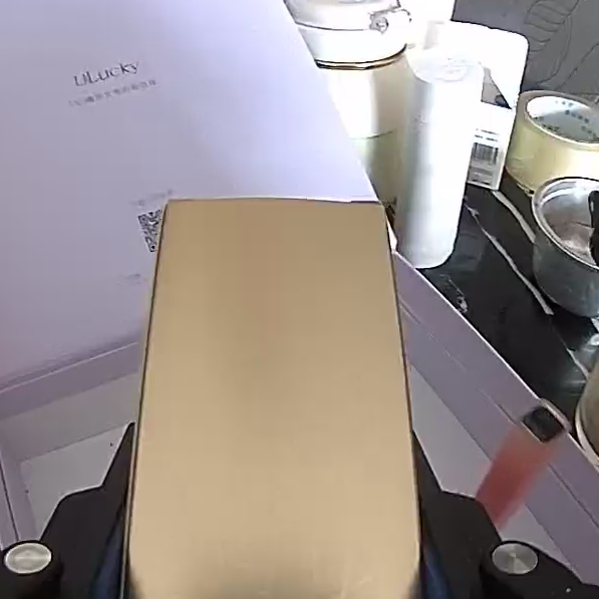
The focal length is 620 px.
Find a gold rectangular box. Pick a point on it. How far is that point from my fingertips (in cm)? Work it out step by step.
Where the fingertips would meet: at (263, 441), depth ≈ 13.1 cm
Gold rectangular box: at (275, 555), depth ≈ 8.4 cm
Forward = object depth - fingertip depth = 8.4 - 13.1 = -4.7 cm
Right of the fingertips ≈ 0.2 cm
Down from the fingertips ≈ 0.5 cm
Distance = √(forward² + right² + down²) = √((-4.7)² + 0.2² + 0.5²) = 4.7 cm
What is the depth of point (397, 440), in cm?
9.4
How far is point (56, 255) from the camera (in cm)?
27.0
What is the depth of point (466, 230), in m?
0.418
